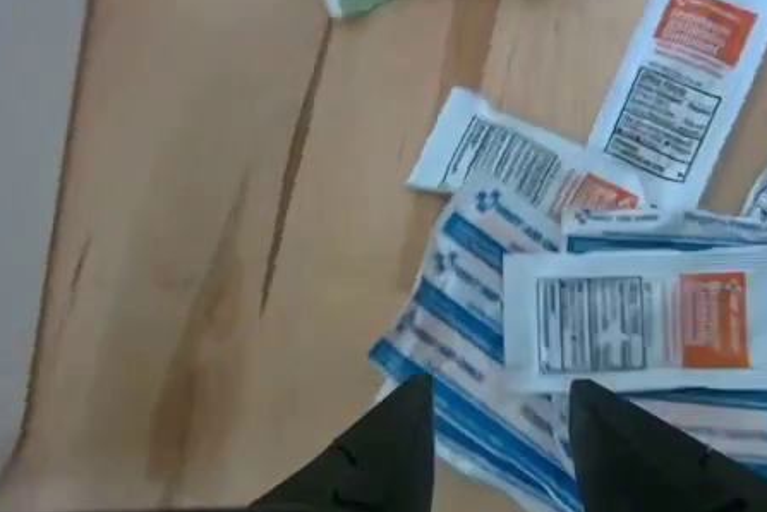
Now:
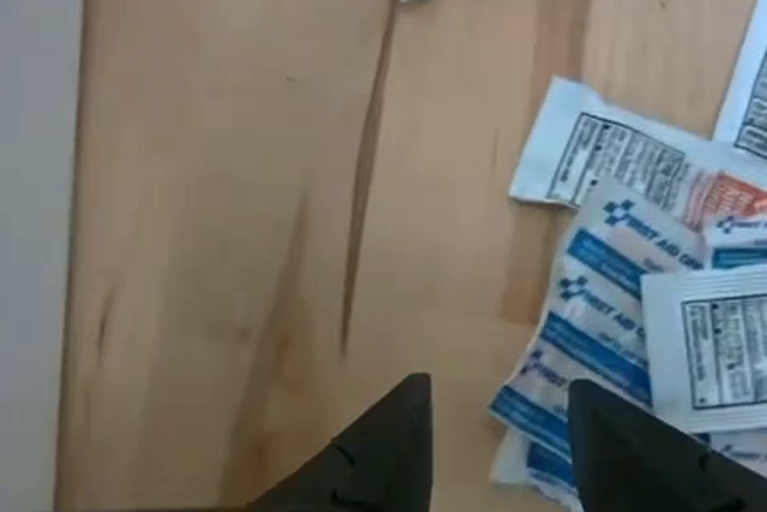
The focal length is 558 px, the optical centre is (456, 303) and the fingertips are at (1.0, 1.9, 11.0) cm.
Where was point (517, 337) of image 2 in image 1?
[398, 300]
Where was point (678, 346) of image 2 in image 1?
[530, 317]
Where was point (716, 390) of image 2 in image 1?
[559, 357]
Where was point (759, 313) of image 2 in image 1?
[601, 293]
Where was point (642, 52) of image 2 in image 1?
[533, 67]
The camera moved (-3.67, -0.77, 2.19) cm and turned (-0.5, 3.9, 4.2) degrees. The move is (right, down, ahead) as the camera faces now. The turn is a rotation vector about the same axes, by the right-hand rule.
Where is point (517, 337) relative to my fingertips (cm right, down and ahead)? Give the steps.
Same point in image 1: (398, 300)
Lens distortion: small
With the camera's turn undone = (398, 300) rotated by (0.5, -3.9, -4.2) degrees = (359, 301)
Parallax in x = 359 - 517 = -158 px
Pixels from centre = 359 - 456 = -97 px
Depth = (focal length × move right - pixels from centre × move ahead) / parallax = (558 × (-3.67) - (-97) × 2.19) / (-158) = (-2047.86 - (-212.43)) / (-158) = -1835.43 / (-158) = 11.6 cm
Right of the camera = (x - centre x) × depth / focal length = (517 - 456) × 11.6 / 558 = 1.3 cm
Down from the camera = (y - centre y) × depth / focal length = (337 - 303) × 11.6 / 558 = 0.7 cm
From the fingertips = (right, down, depth) - fingertips = (1.3, 0.7, 11.6) - (1.0, 1.9, 11.0) = (0.3, -1.2, 0.6) cm
Between the fingers? maybe
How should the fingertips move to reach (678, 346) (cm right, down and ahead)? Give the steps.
Same point in image 1: (530, 317)
Lens distortion: small
With the camera's turn undone = (530, 317) rotated by (0.5, -3.9, -4.2) degrees = (492, 308)
Parallax in x = 492 - 678 = -186 px
Pixels from centre = 492 - 456 = 36 px
Depth = (focal length × move right - pixels from centre × move ahead) / parallax = (558 × (-3.67) - 36 × 2.19) / (-186) = (-2047.86 - 78.84) / (-186) = -2126.7 / (-186) = 11.4 cm
Right of the camera = (x - centre x) × depth / focal length = (678 - 456) × 11.4 / 558 = 4.5 cm
Down from the camera = (y - centre y) × depth / focal length = (346 - 303) × 11.4 / 558 = 0.9 cm
From the fingertips = (right, down, depth) - fingertips = (4.5, 0.9, 11.4) - (1.0, 1.9, 11.0) = (3.5, -1.0, 0.4) cm
Between the fingers? maybe
